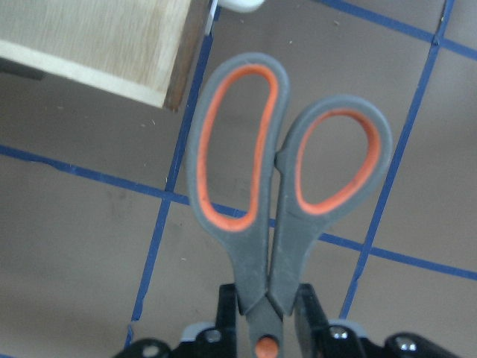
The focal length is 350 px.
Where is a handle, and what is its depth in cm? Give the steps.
Position in the image: (242, 235)
Opposite edges: (188, 175), (270, 185)
Apparent size = √((270 − 188)² + (185 − 175)²) = 83 px
True size ≈ 3.4 cm
Distance = focal length × true size / apparent size = 350 × 3.4 / 83 = 14.3 cm
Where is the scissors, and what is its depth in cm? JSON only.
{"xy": [265, 292], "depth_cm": 14.3}
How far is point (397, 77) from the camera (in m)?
0.379
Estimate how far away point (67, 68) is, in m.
0.200
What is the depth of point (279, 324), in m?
0.145
